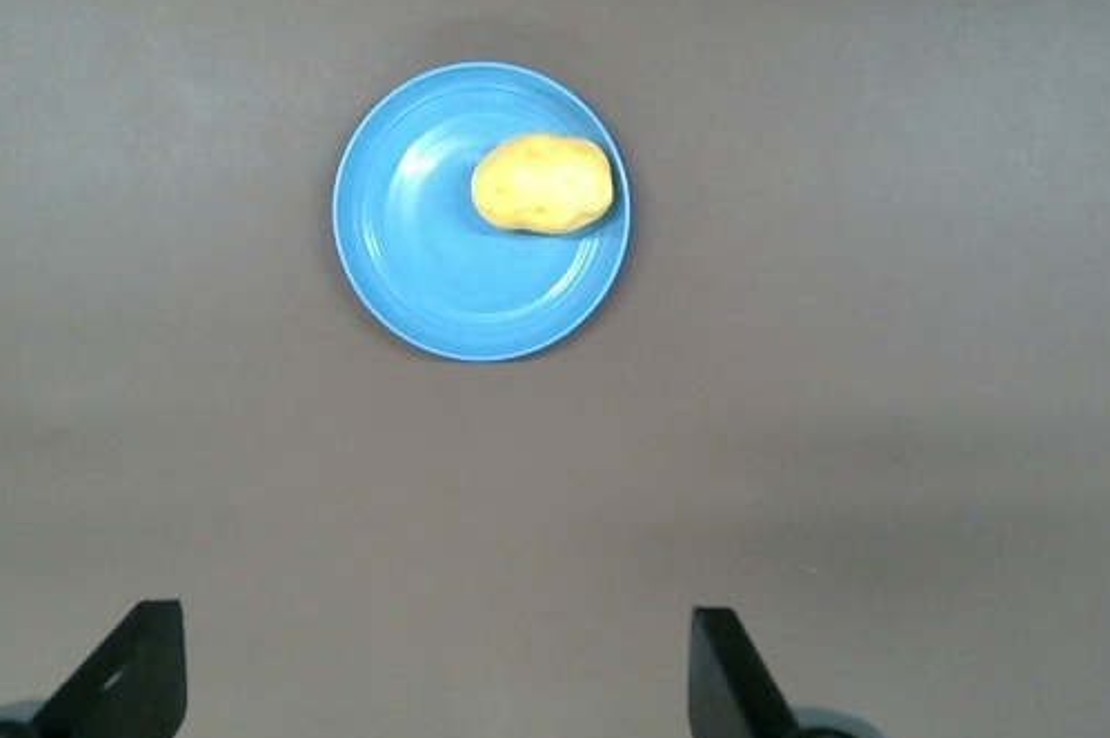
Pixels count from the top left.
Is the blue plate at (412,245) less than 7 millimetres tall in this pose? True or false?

False.

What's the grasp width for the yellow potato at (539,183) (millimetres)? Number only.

64

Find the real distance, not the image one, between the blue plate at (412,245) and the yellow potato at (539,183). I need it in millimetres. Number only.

104

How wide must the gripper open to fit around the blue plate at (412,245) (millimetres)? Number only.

198

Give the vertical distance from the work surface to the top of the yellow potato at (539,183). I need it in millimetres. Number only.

51

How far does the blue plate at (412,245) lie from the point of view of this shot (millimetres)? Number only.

591

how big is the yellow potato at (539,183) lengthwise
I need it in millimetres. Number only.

90

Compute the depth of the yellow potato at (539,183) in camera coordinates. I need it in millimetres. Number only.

542

